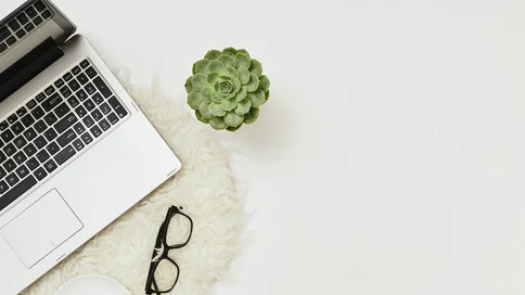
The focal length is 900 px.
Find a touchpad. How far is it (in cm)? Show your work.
Pixel: (41, 228)
Opposite edges: (13, 251), (68, 206)
Size in pixels = √((68 − 13)² + (251 − 206)²) = 71 px
True size ≈ 10.5 cm
Depth = focal length × true size ÷ size in pixels = 900 × 10.5 ÷ 71 = 133.1 cm
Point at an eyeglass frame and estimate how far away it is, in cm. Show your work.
Pixel: (165, 251)
Opposite edges: (152, 294), (178, 206)
Size in pixels = √((178 − 152)² + (294 − 206)²) = 92 px
True size ≈ 13.8 cm
Depth = focal length × true size ÷ size in pixels = 900 × 13.8 ÷ 92 = 135.0 cm
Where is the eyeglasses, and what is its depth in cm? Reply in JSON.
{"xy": [164, 248], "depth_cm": 135.8}
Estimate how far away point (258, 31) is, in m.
1.401
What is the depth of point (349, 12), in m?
1.407
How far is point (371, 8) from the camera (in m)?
1.409
